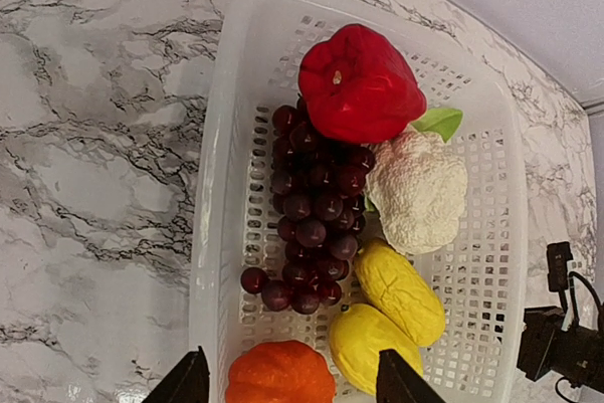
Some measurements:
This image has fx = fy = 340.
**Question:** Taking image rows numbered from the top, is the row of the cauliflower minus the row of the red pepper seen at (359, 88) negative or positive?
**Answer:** Positive

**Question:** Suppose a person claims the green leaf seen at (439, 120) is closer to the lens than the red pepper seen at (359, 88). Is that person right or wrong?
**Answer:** Wrong

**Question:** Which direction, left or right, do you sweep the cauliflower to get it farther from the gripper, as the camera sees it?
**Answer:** Right

